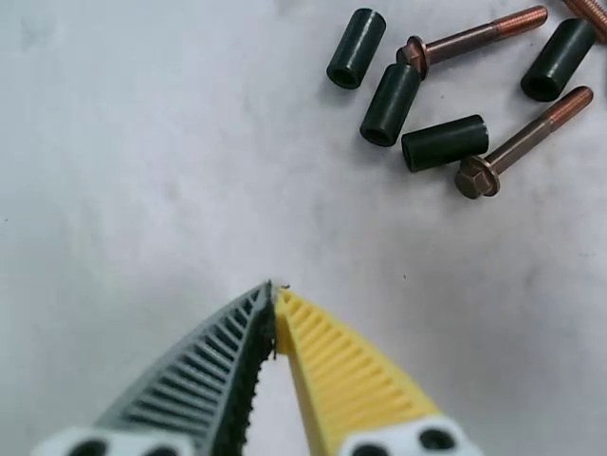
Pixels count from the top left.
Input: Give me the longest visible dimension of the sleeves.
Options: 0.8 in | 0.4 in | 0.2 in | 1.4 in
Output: 1.4 in
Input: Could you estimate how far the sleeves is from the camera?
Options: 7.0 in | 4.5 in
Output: 7.0 in
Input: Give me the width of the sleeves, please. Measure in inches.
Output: 0.6 in
